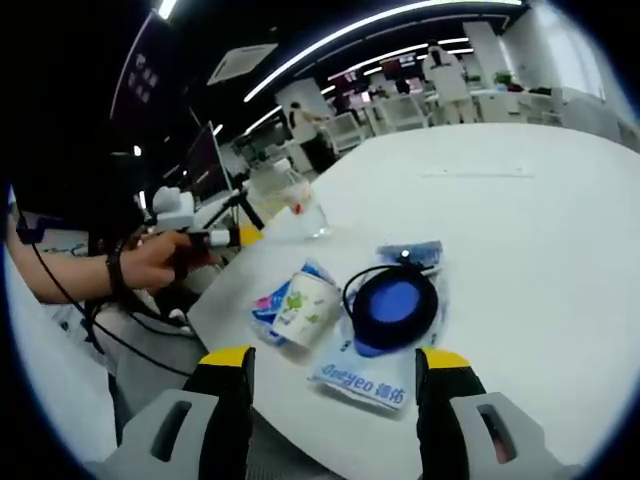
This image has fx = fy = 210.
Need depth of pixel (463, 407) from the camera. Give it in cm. approximately 4.0 cm
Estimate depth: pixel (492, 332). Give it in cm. approximately 16.1 cm
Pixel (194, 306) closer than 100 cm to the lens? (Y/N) Y
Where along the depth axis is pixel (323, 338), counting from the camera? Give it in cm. approximately 25.8 cm
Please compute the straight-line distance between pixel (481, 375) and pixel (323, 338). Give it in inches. approximately 7.7 in
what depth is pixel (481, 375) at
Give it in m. approximately 0.137 m
